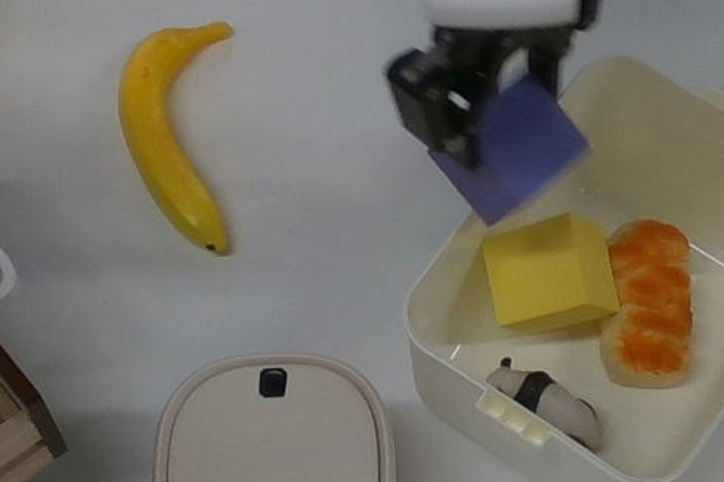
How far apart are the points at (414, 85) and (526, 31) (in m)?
0.077
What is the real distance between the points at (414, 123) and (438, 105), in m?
0.032
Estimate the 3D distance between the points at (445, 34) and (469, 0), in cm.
11.2
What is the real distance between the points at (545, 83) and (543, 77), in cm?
0.4
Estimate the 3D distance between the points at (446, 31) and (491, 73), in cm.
3.6
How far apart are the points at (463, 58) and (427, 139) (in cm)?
5.0
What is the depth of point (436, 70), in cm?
65.1
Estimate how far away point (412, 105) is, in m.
0.661
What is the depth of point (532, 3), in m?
0.537
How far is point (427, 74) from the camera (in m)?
0.648
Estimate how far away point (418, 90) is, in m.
0.640
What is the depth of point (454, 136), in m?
0.703
